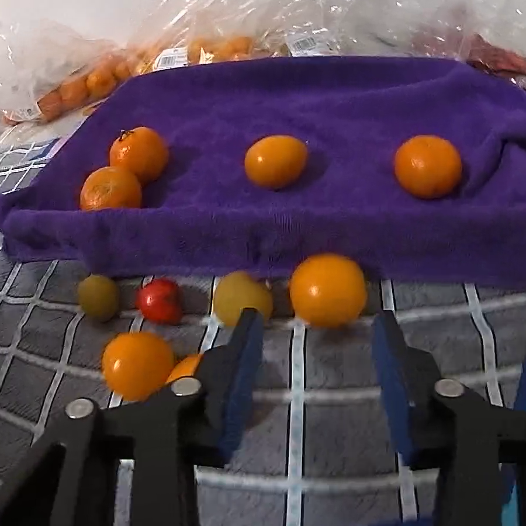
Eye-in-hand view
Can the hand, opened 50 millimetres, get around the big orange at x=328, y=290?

Yes.

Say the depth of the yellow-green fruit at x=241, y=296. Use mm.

154 millimetres.

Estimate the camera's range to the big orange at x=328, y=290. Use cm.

15.0 centimetres.

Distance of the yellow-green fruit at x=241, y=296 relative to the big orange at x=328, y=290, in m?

0.038 metres.

